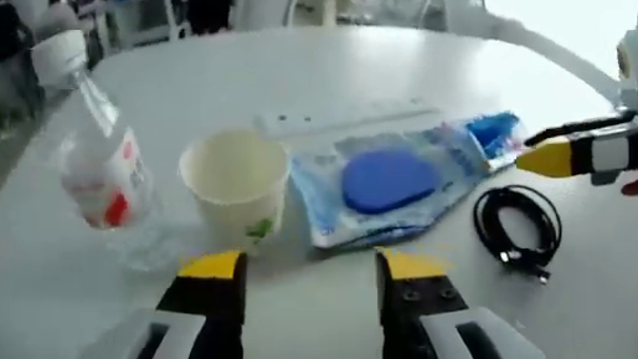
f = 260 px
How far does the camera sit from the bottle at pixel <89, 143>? 10.1 centimetres from the camera.
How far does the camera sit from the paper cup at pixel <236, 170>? 18.1 centimetres from the camera.
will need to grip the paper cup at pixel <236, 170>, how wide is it Around 6.1 centimetres across.
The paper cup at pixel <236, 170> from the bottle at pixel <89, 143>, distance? It's about 10.3 centimetres.
